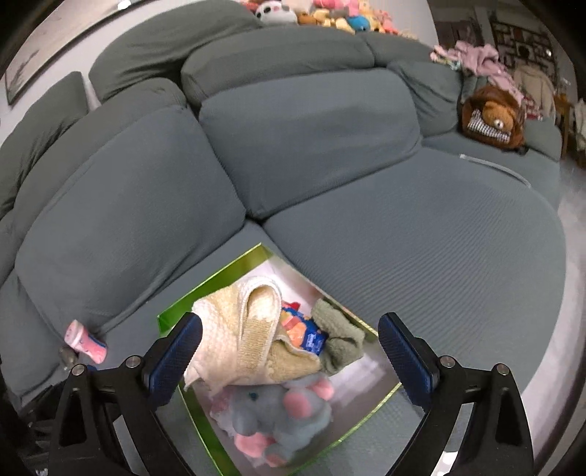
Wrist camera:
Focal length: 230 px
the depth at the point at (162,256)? 42.0 cm
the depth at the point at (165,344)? 8.1 cm
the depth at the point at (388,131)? 52.9 cm
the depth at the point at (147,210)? 37.9 cm
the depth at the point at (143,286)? 41.9 cm
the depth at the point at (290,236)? 46.0 cm
